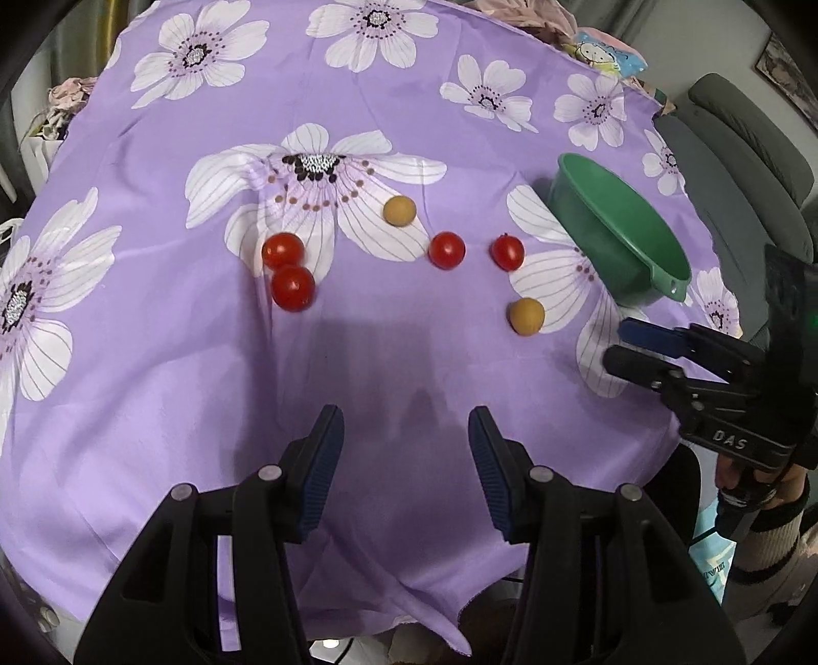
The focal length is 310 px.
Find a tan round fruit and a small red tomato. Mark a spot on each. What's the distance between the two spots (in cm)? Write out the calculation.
Tan round fruit: at (526, 315), depth ≈ 20.8 cm
Small red tomato: at (447, 248), depth ≈ 21.8 cm
Difference across the image ≈ 7.3 cm
Depth difference = 21.8 − 20.8 = 1.0 cm
Distance = √(difference across the image² + depth difference²) = √(7.3² + 1.0²) = 7.4 cm
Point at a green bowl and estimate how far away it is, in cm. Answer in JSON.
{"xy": [637, 257], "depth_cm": 21.2}
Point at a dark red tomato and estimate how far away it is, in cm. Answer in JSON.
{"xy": [282, 248], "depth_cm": 17.5}
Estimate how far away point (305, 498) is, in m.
0.070
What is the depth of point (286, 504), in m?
0.068
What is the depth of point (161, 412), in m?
0.110
